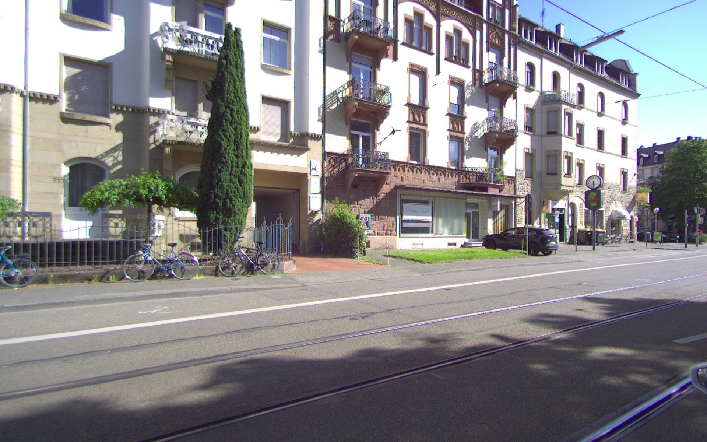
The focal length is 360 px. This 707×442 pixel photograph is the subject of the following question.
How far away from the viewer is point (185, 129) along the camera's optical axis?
46.6ft

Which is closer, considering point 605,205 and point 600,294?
point 600,294

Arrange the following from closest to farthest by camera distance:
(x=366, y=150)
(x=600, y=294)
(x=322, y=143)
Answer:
1. (x=600, y=294)
2. (x=322, y=143)
3. (x=366, y=150)

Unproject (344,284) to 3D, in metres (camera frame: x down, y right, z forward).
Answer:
(1.52, -0.31, 9.41)

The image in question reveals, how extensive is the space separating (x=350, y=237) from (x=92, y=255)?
373 inches

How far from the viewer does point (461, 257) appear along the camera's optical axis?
52.6 feet

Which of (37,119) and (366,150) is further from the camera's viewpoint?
(366,150)

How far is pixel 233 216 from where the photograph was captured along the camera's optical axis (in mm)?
11056

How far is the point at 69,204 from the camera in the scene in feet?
44.7

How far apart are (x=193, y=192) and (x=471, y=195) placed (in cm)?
1855

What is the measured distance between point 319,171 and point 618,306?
563 inches

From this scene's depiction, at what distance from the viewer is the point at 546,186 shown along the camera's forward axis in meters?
29.3

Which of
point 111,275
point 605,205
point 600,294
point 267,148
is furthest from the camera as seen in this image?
point 605,205

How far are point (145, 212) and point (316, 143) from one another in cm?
908

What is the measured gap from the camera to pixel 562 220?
31.4 m

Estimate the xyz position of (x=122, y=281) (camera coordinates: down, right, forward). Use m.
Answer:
(1.33, -5.62, 8.70)

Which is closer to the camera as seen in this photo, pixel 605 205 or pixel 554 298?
pixel 554 298

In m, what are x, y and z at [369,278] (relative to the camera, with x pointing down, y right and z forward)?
(1.55, 0.40, 10.69)

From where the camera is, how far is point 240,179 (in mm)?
11182

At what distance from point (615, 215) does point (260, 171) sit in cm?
3503

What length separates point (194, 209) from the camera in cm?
1096

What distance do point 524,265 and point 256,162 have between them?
12.5m

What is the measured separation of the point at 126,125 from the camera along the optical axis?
14334 millimetres
